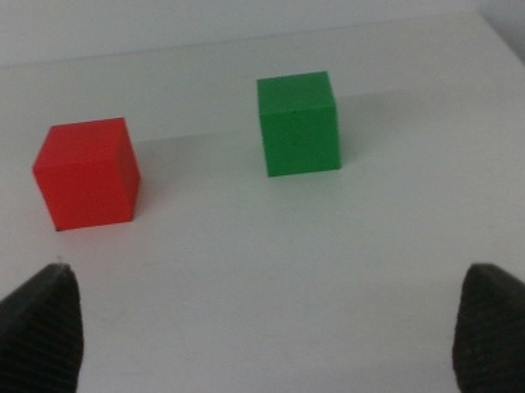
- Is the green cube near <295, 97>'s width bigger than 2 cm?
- Yep.
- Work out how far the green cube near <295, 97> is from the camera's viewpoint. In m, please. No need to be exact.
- Around 0.40 m.
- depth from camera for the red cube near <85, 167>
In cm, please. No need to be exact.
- Around 37 cm.
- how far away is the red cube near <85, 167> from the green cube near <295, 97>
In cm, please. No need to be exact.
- Around 14 cm.
